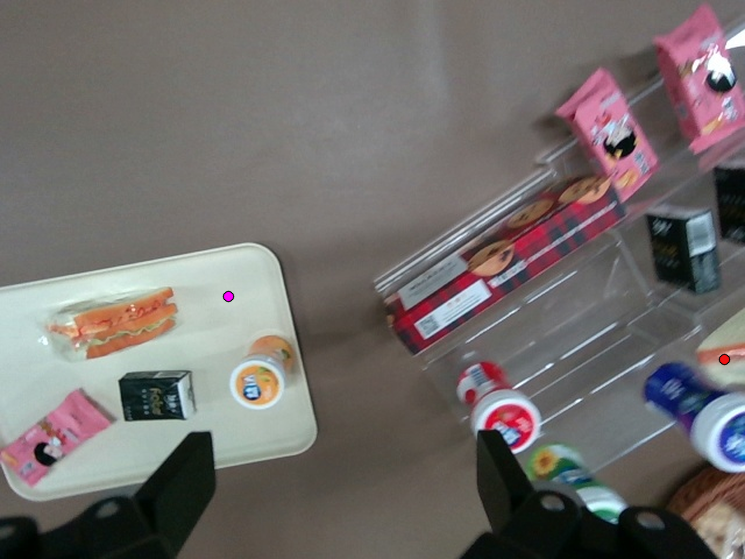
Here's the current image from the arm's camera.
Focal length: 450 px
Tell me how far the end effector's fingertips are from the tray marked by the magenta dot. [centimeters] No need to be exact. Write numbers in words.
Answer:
thirty-nine centimetres
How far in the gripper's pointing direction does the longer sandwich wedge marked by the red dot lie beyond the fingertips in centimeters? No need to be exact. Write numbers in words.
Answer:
twenty-one centimetres
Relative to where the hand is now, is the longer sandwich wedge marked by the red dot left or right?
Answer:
right
